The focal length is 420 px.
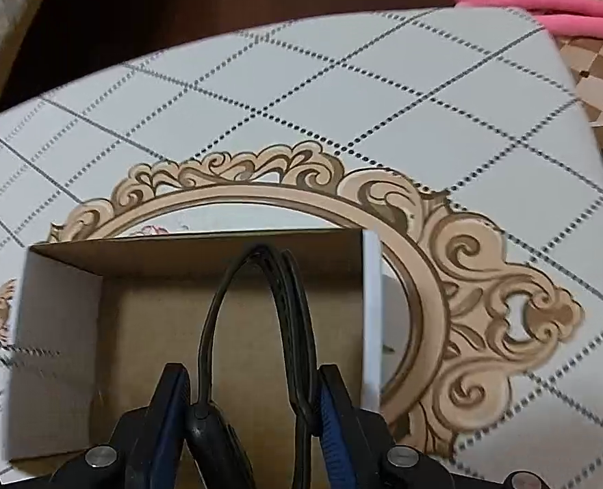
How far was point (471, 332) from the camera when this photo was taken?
0.199 metres

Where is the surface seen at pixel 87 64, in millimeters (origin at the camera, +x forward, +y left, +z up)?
(993, 580, 516)

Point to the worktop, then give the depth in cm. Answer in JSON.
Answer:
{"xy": [322, 78], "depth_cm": 26.2}

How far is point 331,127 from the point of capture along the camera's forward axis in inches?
9.80

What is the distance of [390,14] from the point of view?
266 mm

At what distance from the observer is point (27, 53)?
1.105 m

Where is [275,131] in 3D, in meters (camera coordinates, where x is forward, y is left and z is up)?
(0.257, 0.015, 0.070)

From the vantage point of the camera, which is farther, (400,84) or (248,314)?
(400,84)

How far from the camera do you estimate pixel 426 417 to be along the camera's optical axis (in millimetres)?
191

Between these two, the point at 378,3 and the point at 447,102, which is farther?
the point at 378,3

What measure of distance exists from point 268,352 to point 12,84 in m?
1.336

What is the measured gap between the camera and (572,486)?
16.0 cm

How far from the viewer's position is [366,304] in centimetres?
14.3

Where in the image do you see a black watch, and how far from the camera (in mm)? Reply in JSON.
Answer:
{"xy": [216, 437], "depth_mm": 94}

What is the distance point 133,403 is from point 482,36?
328 mm

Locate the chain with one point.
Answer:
(7, 351)

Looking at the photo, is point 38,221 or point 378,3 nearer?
point 38,221

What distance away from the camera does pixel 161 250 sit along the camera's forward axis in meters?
0.190

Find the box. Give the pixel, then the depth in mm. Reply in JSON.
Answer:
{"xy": [62, 338], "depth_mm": 208}

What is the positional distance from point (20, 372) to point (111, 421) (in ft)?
0.233

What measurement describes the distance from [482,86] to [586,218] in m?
0.101
